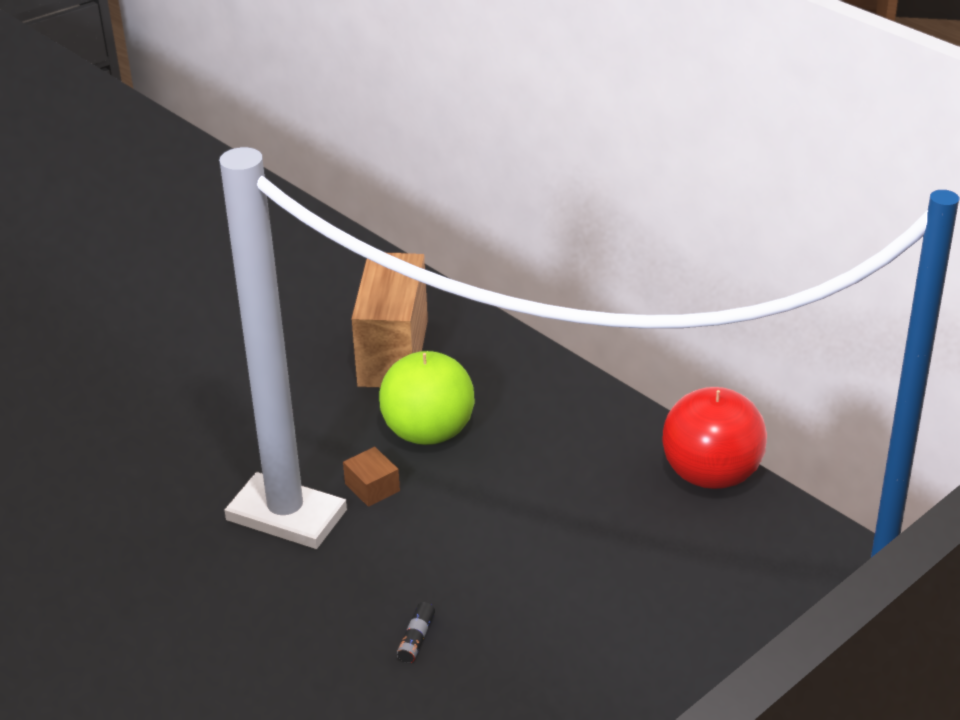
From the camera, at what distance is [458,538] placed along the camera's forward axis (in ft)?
4.48

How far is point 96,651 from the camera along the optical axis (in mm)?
1280

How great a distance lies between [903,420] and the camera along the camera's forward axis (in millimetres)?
1057

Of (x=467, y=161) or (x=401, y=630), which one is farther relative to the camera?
(x=467, y=161)

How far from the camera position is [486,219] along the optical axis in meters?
2.19

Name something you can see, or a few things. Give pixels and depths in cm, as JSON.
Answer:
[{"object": "block", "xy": [387, 319], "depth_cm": 147.4}]

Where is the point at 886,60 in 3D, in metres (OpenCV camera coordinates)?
(0.380, -0.280, 1.599)

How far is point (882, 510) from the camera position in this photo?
110.8 cm

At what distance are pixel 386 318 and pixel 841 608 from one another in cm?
85.6

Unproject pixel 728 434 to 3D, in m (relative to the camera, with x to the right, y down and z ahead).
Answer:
(0.197, 0.059, 1.355)

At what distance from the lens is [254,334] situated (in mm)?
1259

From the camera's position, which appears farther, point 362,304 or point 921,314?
point 362,304

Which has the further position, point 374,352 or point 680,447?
point 374,352

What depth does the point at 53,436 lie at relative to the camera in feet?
4.85

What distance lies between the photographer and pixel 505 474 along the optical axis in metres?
1.43

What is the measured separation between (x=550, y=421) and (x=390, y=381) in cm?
14.9

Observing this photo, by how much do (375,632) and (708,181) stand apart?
30.04 inches

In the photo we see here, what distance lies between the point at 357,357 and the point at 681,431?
306mm
